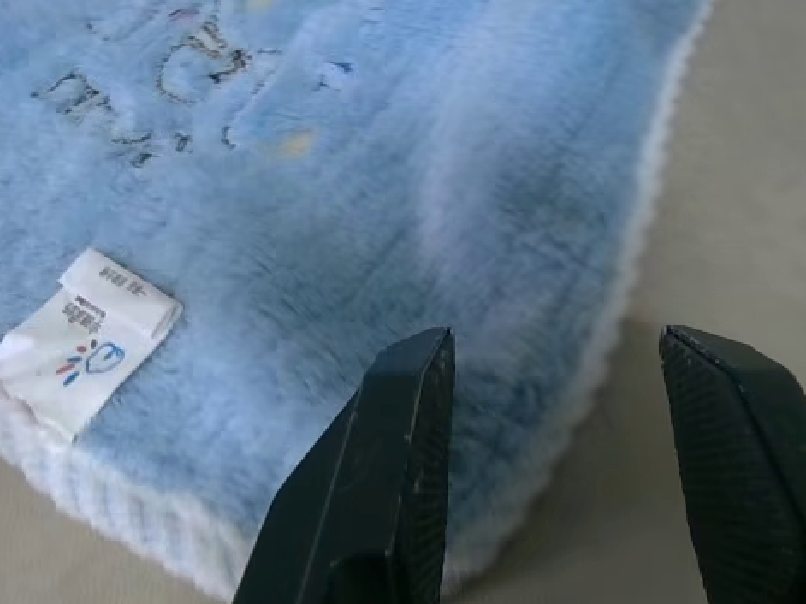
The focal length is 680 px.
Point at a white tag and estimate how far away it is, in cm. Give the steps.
Location: (84, 339)
Opposite edges: (25, 403), (139, 277)
Span in the image = √((139 - 25)² + (403 - 277)²) = 170 px
Real span ≈ 2.6 cm
Depth = focal length · real span / span in the image = 680 · 2.6 / 170 = 10.4 cm
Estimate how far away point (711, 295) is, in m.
0.116
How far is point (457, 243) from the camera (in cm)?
11.7
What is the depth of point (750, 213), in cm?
12.6
